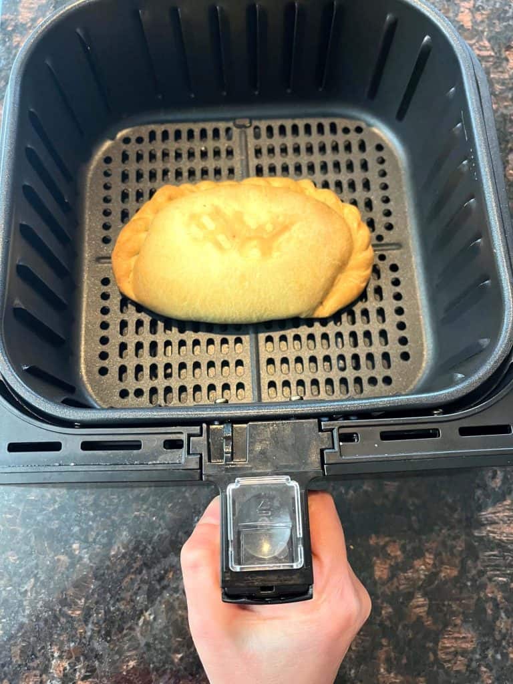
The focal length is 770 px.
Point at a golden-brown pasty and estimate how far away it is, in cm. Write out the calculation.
Position in the image: (244, 252)
Edge pixels: (112, 254), (371, 250)
Size in pixels = √((371 - 112)² + (254 - 250)²) = 259 px
Real size ≈ 15.6 cm
Distance from the camera = focal length · real size / size in pixels = 770 · 15.6 / 259 = 46.4 cm
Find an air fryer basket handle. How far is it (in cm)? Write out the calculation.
Position in the image: (265, 540)
Edge pixels: (265, 476), (265, 603)
Size in pixels = 603 - 476 = 127 px
Real size ≈ 5.8 cm
Distance from the camera = focal length · real size / size in pixels = 770 · 5.8 / 127 = 35.2 cm
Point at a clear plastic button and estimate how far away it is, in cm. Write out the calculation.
Position in the image: (264, 524)
Edge pixels: (261, 477), (267, 569)
Size in pixels = √((267 - 261)² + (569 - 477)²) = 92 px
Real size ≈ 4.2 cm
Distance from the camera = focal length · real size / size in pixels = 770 · 4.2 / 92 = 35.2 cm
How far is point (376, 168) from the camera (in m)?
0.515
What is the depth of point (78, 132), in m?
0.503
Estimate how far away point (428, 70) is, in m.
0.467
